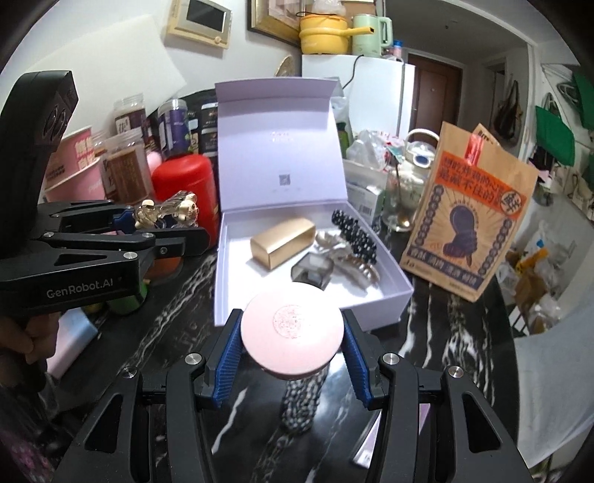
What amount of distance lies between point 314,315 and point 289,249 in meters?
0.24

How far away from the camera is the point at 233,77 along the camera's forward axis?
1.863 ft

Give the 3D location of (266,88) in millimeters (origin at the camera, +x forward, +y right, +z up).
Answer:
(338, -48, 304)

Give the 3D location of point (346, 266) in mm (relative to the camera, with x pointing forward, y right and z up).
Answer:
(323, 78, -19)

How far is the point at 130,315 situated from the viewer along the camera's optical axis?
0.870 ft

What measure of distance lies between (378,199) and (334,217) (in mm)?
143

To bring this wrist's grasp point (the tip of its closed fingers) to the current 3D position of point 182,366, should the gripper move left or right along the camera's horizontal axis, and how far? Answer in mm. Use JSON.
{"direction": "left", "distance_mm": 41}

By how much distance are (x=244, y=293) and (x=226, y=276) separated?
0.119 ft

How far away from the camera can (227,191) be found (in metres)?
0.36

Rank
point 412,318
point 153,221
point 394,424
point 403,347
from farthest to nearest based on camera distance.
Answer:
1. point 412,318
2. point 403,347
3. point 153,221
4. point 394,424

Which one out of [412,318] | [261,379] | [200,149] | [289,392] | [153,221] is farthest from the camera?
[200,149]

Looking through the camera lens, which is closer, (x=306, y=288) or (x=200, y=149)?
(x=306, y=288)

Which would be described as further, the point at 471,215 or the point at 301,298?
the point at 471,215

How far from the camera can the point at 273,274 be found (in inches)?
13.19

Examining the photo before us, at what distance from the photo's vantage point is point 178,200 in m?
0.15

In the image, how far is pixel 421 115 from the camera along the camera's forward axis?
269.8 cm

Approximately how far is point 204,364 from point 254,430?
0.16 metres

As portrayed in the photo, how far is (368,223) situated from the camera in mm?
442

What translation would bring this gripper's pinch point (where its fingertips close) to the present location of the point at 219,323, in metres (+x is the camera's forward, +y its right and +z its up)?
(0.076, -0.072, -0.031)

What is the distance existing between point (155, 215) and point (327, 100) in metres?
0.41

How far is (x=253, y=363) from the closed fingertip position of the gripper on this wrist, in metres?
0.14

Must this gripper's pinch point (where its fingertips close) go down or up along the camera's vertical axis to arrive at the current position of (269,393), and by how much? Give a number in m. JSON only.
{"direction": "down", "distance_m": 0.108}

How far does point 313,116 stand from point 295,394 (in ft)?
1.44

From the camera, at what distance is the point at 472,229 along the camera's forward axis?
24.2 centimetres

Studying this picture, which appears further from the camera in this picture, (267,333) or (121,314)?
(121,314)

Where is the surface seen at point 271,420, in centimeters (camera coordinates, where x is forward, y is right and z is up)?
(18.0, -2.0, -16.4)

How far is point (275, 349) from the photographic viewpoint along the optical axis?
0.313 ft
